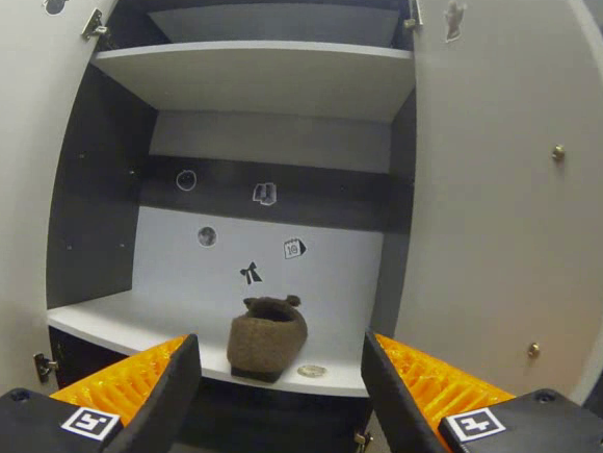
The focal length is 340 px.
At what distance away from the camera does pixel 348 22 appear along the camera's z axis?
1.526ft

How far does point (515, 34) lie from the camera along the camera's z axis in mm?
125

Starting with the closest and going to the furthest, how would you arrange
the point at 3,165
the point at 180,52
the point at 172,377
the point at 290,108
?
1. the point at 172,377
2. the point at 3,165
3. the point at 180,52
4. the point at 290,108

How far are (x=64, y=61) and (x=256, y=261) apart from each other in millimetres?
501

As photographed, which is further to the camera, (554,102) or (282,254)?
(282,254)

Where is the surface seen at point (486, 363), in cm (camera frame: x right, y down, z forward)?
(10.3, 8.9, 15.0)

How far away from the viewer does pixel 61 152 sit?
0.368 metres

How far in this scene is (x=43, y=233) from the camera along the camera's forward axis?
13.92 inches

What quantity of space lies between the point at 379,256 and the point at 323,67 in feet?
1.249

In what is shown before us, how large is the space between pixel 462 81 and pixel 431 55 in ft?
0.305

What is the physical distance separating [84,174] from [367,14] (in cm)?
54.5

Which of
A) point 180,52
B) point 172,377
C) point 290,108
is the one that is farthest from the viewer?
point 290,108

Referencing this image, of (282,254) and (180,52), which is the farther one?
(282,254)

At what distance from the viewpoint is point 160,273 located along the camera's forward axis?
0.622 m

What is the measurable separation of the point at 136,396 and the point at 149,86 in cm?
56.7

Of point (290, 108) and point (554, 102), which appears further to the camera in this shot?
point (290, 108)

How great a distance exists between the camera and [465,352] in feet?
0.587

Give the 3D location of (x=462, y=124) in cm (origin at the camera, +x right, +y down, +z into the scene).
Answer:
(12.4, -8.5, 22.0)

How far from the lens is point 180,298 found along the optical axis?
24.25 inches

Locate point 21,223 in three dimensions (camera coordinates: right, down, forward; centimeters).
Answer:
(-35.3, 0.5, 30.9)

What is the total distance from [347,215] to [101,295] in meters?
0.484

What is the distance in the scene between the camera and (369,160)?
59.5 cm

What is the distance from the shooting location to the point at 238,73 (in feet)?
1.434
